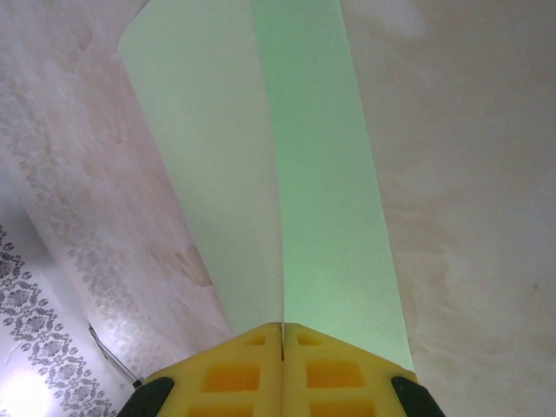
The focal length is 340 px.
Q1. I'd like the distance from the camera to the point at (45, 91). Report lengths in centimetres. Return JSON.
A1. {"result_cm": 21.7}

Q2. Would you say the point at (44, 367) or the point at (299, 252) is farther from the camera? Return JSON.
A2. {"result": "point at (44, 367)"}

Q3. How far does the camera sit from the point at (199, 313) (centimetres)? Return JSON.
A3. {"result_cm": 20.6}

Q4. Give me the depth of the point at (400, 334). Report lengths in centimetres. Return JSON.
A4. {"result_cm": 9.9}

